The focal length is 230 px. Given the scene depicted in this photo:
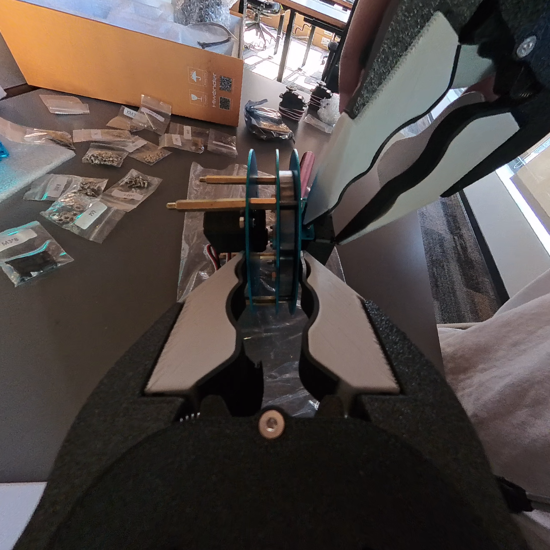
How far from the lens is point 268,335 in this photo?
19.9 centimetres

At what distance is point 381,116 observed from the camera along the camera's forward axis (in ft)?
0.337

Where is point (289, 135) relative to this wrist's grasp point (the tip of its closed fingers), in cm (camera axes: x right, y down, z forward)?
(2.4, -22.0, 23.5)

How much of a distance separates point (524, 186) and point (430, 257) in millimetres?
929

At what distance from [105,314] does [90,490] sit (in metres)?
0.167

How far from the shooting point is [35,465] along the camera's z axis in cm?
12.6

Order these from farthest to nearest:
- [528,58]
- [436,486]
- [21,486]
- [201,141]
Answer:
[201,141] → [21,486] → [528,58] → [436,486]

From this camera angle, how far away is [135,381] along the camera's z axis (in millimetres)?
64

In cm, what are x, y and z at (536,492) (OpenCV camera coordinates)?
(17.4, 14.5, 15.4)

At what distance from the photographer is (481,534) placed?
0.038 metres

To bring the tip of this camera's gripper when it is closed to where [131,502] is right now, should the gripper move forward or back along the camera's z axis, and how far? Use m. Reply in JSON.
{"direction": "back", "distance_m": 0.112}

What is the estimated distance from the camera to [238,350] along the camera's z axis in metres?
0.073

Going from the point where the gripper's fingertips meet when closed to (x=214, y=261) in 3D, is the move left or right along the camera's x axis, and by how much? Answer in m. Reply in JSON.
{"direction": "left", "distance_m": 0.049}

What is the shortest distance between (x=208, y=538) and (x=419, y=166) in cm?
16.5

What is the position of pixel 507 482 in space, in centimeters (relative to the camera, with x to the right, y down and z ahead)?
(16.5, 14.7, 16.4)

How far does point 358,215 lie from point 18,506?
0.246m

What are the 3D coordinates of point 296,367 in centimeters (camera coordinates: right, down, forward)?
(1.7, 7.5, 18.9)

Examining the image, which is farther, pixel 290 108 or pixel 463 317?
pixel 463 317

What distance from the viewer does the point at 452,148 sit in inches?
4.47

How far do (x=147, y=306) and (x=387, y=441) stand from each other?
0.190 m

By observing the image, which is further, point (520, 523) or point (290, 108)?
point (290, 108)

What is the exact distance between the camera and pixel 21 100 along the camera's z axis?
0.969 ft

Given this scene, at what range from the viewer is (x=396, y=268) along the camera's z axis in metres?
0.290

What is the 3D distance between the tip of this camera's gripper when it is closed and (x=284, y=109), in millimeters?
419

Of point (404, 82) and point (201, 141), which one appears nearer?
point (404, 82)

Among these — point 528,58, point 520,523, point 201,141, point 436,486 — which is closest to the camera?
point 436,486

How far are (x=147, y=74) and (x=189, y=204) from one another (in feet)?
1.068
